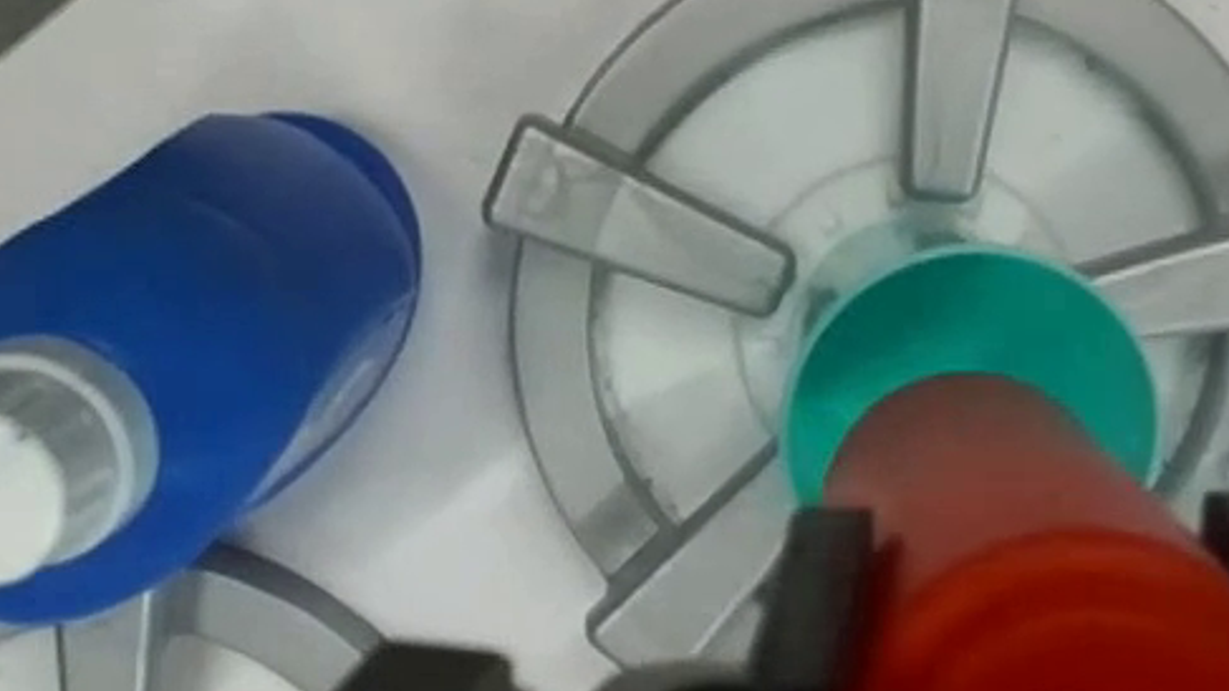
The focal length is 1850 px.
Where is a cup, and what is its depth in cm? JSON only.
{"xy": [960, 316], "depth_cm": 22.9}
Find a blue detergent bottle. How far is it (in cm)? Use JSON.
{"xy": [195, 331], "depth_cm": 21.8}
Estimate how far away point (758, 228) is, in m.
0.301
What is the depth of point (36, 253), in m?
0.218
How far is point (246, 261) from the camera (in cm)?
23.0
